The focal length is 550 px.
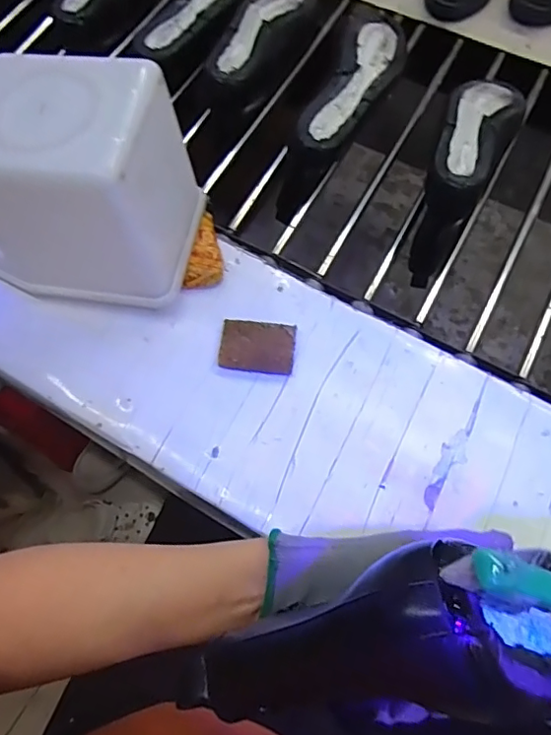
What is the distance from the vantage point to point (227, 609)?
0.308 m

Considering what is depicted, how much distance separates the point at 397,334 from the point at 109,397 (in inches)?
10.97

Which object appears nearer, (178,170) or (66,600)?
(66,600)

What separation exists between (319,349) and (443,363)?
0.381 feet

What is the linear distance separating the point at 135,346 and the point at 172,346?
0.115 ft

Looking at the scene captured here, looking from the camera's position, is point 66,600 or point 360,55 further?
point 360,55

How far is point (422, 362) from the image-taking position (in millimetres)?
521

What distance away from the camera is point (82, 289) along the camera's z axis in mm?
528

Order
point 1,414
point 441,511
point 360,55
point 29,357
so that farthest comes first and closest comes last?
1. point 1,414
2. point 360,55
3. point 29,357
4. point 441,511

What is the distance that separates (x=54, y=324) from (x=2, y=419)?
2.846 feet

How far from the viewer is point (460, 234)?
2.060 feet

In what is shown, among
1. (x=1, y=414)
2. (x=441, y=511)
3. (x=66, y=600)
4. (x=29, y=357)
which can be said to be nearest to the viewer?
(x=66, y=600)

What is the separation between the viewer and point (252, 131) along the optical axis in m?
0.694

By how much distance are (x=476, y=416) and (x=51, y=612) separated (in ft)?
1.232

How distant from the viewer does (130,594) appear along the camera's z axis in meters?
0.301

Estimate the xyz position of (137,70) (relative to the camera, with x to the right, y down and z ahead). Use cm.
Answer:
(-10.9, -23.4, 43.6)

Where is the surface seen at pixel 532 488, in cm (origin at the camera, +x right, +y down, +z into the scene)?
(22.0, 10.4, 47.4)

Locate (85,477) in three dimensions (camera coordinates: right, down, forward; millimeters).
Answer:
(-416, 240, 1197)

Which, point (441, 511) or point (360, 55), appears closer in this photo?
point (441, 511)

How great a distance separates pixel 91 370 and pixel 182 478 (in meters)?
0.136

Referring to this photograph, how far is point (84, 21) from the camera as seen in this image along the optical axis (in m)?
0.706

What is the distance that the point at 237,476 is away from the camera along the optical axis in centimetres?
48.2

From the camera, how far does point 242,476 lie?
0.482 meters
